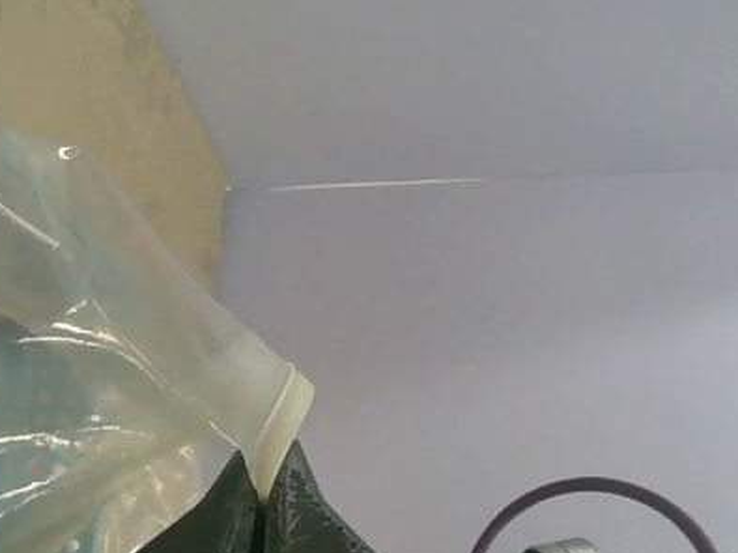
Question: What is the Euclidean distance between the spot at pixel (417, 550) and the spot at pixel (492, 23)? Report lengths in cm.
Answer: approximately 57.6 cm

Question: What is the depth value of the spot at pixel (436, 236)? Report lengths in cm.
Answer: approximately 99.3 cm

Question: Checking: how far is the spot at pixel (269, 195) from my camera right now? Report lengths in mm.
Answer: approximately 1041 mm

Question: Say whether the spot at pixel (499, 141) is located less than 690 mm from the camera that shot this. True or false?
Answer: false

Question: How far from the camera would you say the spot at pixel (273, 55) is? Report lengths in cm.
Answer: approximately 79.6 cm

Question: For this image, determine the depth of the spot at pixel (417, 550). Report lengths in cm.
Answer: approximately 82.3 cm

